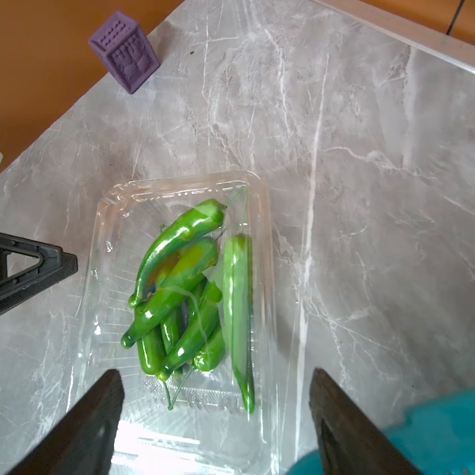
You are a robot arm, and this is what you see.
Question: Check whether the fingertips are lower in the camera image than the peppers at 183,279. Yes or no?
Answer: Yes.

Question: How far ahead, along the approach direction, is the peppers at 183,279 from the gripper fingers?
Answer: 0.098 m.

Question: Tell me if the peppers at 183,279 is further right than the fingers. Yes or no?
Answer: No.

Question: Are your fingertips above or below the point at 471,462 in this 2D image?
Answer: Above.

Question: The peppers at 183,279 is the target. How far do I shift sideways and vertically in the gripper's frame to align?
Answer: Left: 0.024 m, down: 0.028 m.

